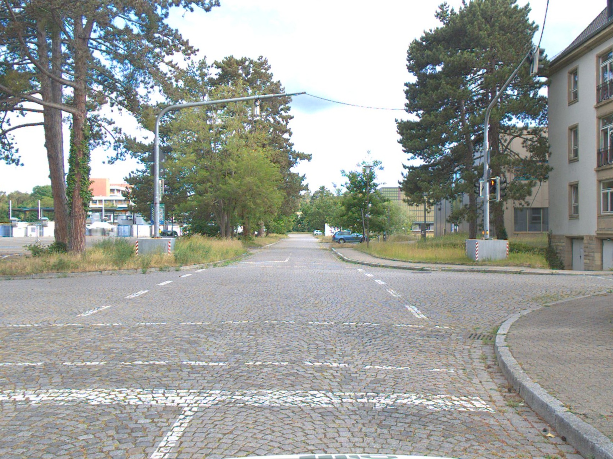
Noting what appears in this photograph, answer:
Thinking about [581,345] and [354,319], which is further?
[354,319]

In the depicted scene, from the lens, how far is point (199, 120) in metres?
55.9

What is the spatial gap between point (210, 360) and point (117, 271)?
15.6 metres

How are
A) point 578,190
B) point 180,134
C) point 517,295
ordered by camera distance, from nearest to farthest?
1. point 517,295
2. point 578,190
3. point 180,134

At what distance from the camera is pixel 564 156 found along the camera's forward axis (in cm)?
4053

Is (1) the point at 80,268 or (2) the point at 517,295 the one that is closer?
(2) the point at 517,295

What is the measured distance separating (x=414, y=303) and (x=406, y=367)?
227 inches

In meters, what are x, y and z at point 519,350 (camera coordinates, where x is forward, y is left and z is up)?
(7.59, -2.63, -1.43)

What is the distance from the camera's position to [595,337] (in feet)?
27.7

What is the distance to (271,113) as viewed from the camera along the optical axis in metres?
70.9

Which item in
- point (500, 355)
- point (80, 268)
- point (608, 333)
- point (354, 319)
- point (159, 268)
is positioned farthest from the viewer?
point (159, 268)

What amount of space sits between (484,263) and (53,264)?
1678cm

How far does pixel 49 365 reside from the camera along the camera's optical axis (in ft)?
23.3

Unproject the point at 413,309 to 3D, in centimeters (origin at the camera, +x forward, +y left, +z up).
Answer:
(1177, -205, -146)

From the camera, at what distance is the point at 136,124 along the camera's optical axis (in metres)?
28.6

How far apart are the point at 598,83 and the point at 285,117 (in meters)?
39.4

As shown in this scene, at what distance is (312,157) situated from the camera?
70.1m

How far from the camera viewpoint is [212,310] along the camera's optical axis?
11561 millimetres

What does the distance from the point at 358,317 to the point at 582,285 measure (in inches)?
340

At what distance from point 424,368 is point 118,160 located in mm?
28445

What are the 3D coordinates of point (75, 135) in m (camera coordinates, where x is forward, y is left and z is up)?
(25.50, 9.49, 3.68)

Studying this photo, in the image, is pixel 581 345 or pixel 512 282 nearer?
pixel 581 345

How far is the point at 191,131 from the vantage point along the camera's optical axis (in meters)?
58.2
